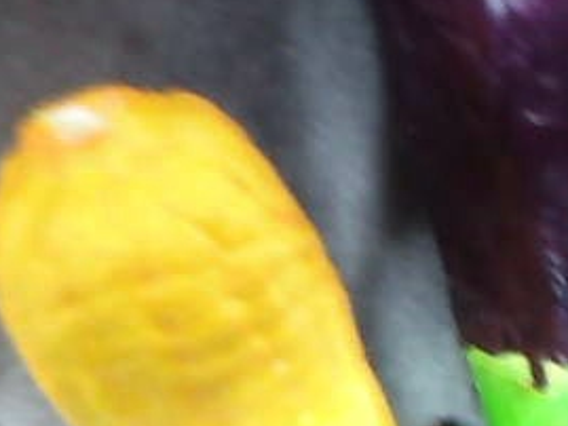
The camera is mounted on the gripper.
Prompt: The eggplant at (514, 68) is it farther from camera than the surface at (564, 380)?
Response: No.

Prompt: Less than 80 millimetres between the lens and the surface at (554, 68)?
Response: No.

Prompt: Which has the lower depth value, the surface at (216, 420) or the surface at (376, 252)?
Response: surface at (216, 420)

Prompt: Need depth of the surface at (292, 368) from the camera. (in millimetres) No need to be exact.
Response: 113

Prompt: What's the depth to the surface at (41, 243) in millimetres? No need to be exact.
Response: 107

Prompt: camera to the surface at (112, 279) distance pls
(in millimetres) No need to be exact.
Response: 107

